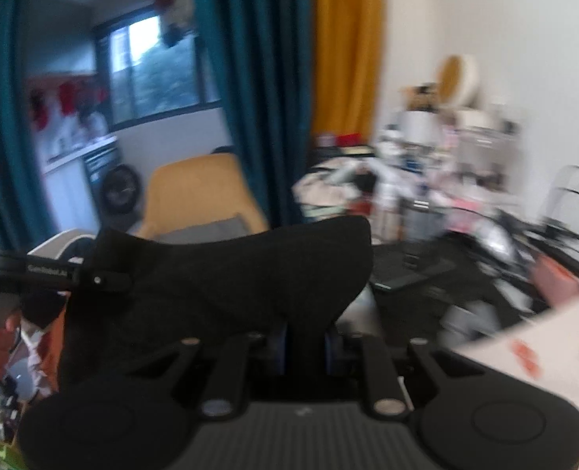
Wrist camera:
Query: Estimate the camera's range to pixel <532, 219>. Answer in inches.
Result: Around 23.3 inches.
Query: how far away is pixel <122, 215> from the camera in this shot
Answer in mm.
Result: It's 2546 millimetres away.
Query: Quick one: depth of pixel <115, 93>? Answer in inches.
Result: Approximately 94.1 inches.
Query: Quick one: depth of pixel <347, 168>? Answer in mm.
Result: Pixel <347, 168> sits about 838 millimetres away.
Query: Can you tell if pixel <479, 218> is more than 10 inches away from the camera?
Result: yes
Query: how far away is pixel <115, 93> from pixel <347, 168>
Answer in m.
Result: About 2.835 metres.
